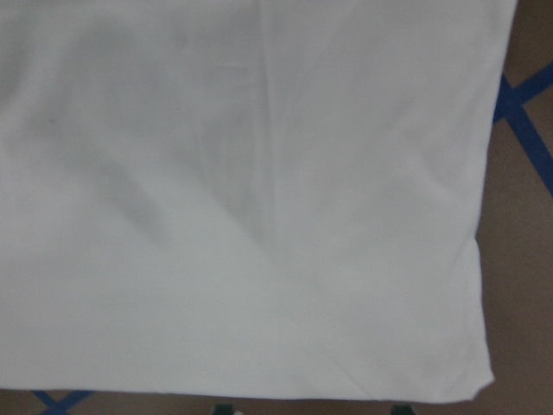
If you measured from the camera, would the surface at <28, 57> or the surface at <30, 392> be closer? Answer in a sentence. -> In the depth comparison of the surface at <28, 57> and the surface at <30, 392>, the closer one is the surface at <28, 57>.
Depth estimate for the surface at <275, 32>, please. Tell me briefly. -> The surface at <275, 32> sits 212 millimetres from the camera.
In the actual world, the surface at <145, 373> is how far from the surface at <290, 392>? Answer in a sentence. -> The surface at <145, 373> and the surface at <290, 392> sit about 106 millimetres from each other.
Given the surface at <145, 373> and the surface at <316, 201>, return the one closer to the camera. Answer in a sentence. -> Looking at the surface at <145, 373> and the surface at <316, 201>, what sits nearer the lens is the surface at <316, 201>.
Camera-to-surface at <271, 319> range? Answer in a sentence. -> Measured from the camera, the surface at <271, 319> is 266 millimetres away.
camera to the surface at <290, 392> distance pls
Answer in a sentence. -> The z-distance from the camera to the surface at <290, 392> is 283 millimetres.
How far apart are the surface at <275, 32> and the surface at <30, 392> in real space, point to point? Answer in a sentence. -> distance from the surface at <275, 32> to the surface at <30, 392> is roughly 326 millimetres
